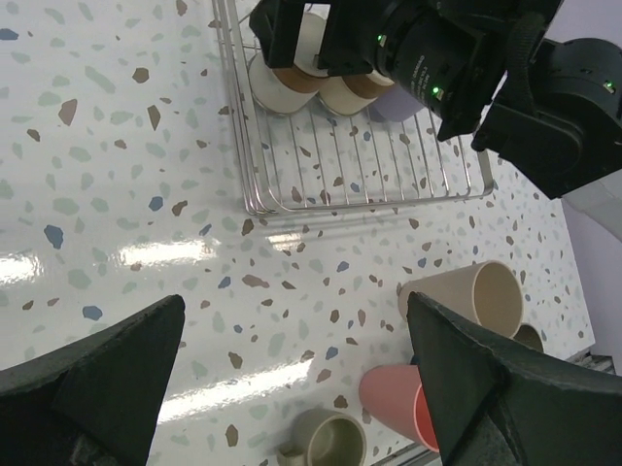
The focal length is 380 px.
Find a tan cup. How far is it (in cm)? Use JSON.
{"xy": [327, 437], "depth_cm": 40.4}
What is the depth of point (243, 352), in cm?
38.8
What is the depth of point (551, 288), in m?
0.69
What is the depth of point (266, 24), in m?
0.31
